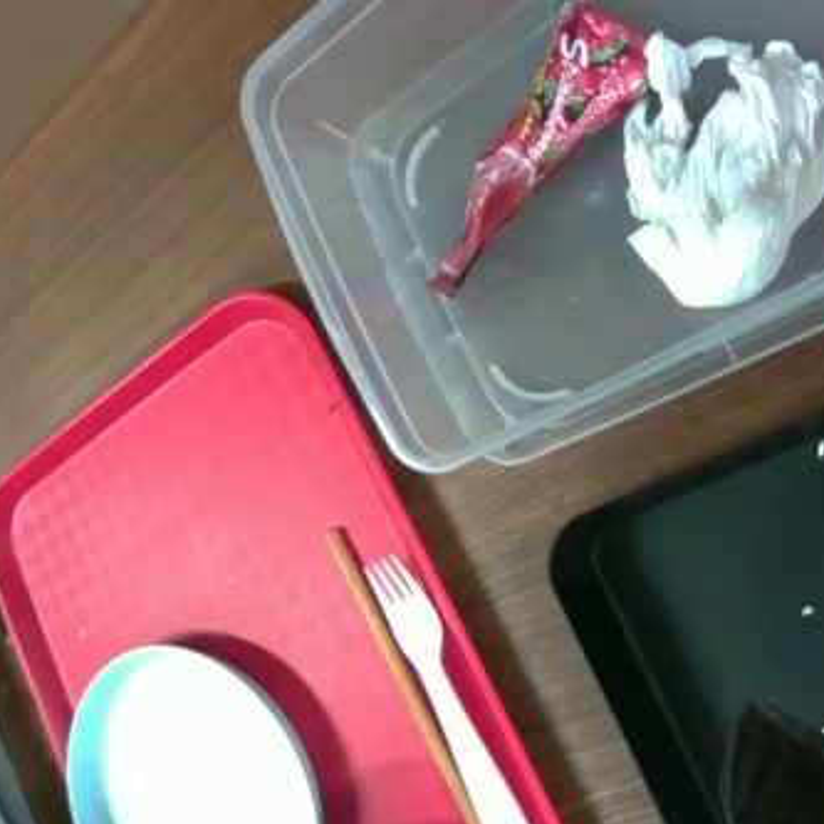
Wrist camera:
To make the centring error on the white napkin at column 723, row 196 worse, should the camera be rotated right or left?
Left.
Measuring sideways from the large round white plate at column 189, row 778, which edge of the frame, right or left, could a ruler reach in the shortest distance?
Left.
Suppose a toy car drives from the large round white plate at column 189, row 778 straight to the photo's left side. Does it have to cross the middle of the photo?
No.
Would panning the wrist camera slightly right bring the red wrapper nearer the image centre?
Yes.
